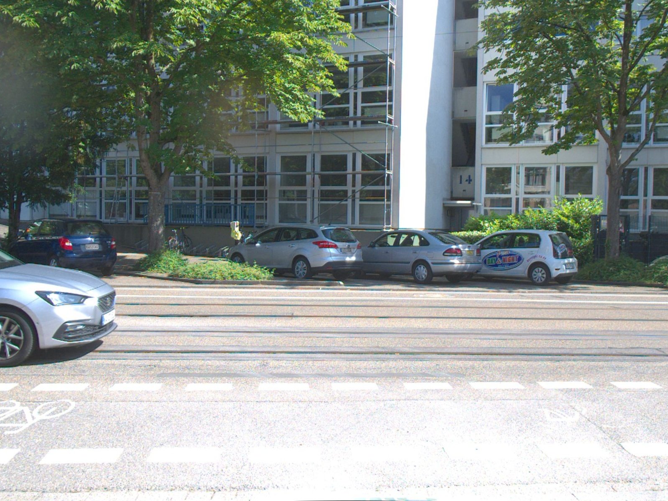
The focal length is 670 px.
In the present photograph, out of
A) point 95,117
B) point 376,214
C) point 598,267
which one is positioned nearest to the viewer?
point 598,267

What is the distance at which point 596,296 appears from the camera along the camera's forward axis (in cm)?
1544

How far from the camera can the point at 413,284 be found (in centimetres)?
1778

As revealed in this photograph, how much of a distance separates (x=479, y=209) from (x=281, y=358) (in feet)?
83.5

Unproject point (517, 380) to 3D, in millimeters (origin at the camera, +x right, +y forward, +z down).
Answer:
(1878, 6871, 1269)

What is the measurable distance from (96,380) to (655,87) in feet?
61.5

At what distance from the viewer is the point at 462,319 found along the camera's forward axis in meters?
10.9

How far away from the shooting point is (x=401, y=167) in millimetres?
26182

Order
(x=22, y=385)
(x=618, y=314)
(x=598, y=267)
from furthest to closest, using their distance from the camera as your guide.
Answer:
1. (x=598, y=267)
2. (x=618, y=314)
3. (x=22, y=385)

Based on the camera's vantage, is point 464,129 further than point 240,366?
Yes

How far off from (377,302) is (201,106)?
12108 millimetres

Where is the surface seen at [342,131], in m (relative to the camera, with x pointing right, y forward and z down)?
(0.34, 27.05, -4.56)

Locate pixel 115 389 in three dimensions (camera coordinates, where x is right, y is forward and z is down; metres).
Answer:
(-2.09, 6.49, 1.27)

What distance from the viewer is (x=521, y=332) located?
9772 millimetres

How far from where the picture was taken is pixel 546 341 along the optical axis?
358 inches

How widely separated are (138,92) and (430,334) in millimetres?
12255

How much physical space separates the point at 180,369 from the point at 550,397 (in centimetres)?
380

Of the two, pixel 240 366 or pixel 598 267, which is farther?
pixel 598 267

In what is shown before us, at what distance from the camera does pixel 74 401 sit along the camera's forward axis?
6.05 m

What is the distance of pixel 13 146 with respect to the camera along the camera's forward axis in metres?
21.9

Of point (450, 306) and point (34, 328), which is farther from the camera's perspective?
point (450, 306)

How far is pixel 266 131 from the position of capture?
28333mm

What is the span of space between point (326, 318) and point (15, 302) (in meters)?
4.80
